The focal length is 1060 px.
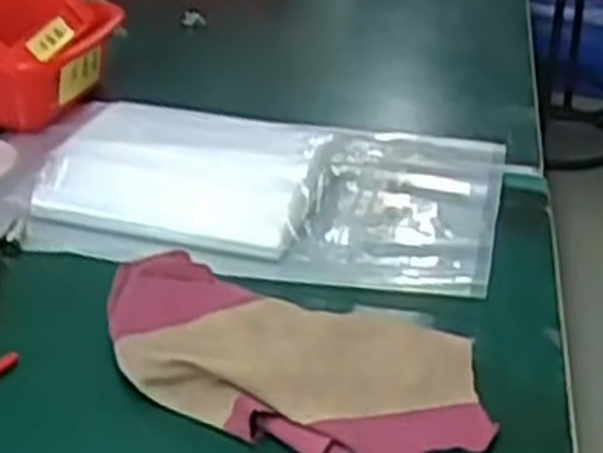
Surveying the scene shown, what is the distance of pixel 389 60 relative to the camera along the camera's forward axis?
90.3cm

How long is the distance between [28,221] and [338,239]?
188 mm

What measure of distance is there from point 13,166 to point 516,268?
0.35 metres

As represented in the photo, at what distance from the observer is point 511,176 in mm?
693

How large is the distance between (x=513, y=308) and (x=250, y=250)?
0.495 ft

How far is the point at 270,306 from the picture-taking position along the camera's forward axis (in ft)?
1.61

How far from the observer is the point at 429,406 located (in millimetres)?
482

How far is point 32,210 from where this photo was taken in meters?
0.64

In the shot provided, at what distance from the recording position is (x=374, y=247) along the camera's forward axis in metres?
0.62

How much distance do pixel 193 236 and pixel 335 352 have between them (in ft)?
0.52

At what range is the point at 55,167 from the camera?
0.65 m

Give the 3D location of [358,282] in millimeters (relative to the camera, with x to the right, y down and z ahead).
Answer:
(32, 31, 584)

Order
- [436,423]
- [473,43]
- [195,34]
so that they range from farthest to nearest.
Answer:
[195,34]
[473,43]
[436,423]

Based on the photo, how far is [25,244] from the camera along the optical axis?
0.64 m

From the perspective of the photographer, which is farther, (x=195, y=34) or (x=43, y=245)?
(x=195, y=34)

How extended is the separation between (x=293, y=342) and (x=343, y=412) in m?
0.04

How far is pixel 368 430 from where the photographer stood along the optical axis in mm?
465

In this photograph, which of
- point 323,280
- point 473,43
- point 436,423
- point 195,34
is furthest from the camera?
point 195,34

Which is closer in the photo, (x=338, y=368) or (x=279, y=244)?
(x=338, y=368)

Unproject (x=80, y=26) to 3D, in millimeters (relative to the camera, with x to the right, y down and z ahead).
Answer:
(-168, -152, 840)

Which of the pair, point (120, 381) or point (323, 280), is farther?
point (323, 280)

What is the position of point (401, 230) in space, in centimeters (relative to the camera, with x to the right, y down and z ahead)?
(6.1, 0.2, 64.0)

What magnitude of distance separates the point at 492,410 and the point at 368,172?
22.3 cm
